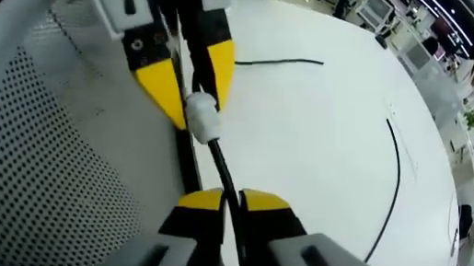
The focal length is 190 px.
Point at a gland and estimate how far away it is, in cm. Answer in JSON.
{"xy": [202, 116], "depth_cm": 10.9}
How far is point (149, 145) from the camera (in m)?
0.23
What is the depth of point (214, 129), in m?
0.11
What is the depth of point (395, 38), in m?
3.53
